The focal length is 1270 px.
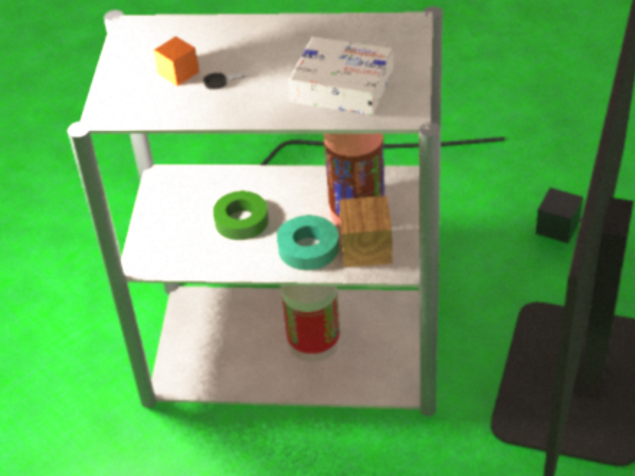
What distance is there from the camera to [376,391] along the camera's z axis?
1519mm

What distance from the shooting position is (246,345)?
5.189 ft

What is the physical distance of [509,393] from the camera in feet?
4.923

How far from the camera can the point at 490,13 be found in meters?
2.045

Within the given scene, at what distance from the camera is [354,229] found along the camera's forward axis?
1.338 meters

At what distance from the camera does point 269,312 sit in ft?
5.309

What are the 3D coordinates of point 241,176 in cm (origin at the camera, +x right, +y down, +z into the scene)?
(-8.9, -7.2, 148.5)

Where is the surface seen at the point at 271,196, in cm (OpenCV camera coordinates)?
(-5.3, -4.8, 145.7)

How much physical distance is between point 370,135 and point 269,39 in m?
0.143

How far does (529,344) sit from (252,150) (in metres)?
0.528

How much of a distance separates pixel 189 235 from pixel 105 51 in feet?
0.758

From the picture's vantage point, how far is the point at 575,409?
1.479 m

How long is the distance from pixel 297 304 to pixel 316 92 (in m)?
0.347

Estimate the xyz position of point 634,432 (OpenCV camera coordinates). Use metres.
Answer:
(0.360, 0.221, 1.452)

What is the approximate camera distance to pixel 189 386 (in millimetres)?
1542

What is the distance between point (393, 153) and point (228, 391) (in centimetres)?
47.7

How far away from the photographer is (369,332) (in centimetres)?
158.5
